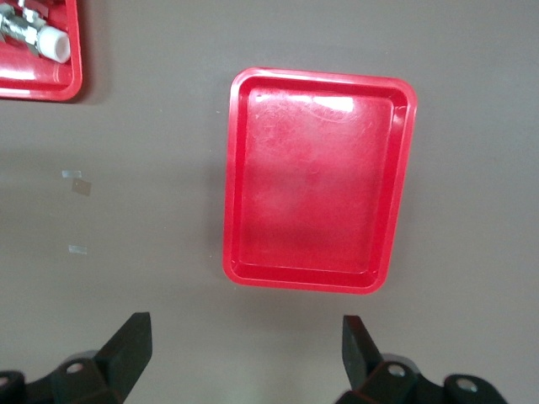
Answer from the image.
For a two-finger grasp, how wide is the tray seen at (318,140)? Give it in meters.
Roughly 0.262 m.
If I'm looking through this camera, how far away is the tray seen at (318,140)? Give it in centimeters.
Roughly 49.6 cm.
